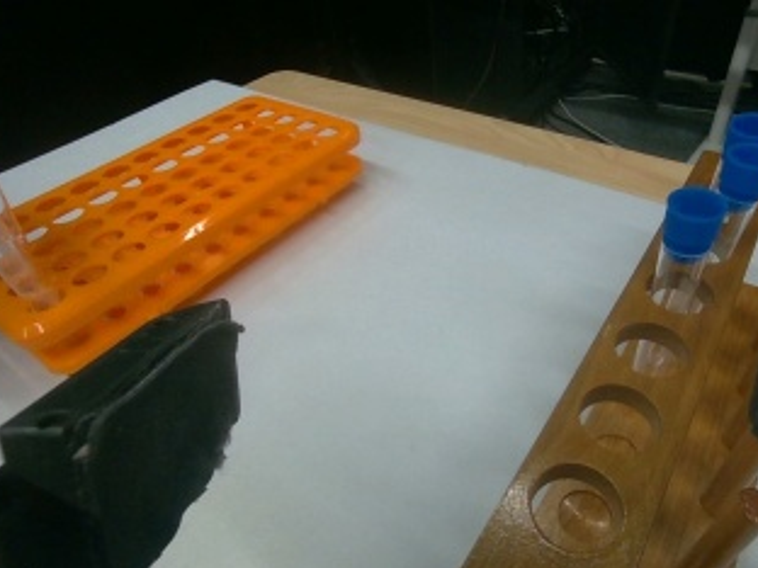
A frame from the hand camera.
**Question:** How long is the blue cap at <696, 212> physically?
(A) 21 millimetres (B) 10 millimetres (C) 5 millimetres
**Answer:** (A)

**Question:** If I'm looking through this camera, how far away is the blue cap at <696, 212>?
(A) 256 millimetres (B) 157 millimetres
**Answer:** (B)

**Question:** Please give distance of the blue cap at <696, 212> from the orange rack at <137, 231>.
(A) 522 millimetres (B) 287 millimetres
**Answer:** (B)

